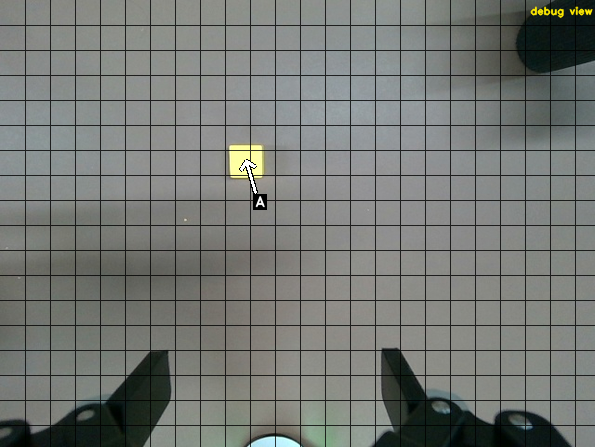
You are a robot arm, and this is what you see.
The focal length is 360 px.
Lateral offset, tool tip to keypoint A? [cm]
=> Left: 6.5 cm.
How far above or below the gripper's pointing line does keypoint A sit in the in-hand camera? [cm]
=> Up: 11.0 cm.
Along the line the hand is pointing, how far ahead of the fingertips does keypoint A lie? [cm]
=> Roughly 39.3 cm.
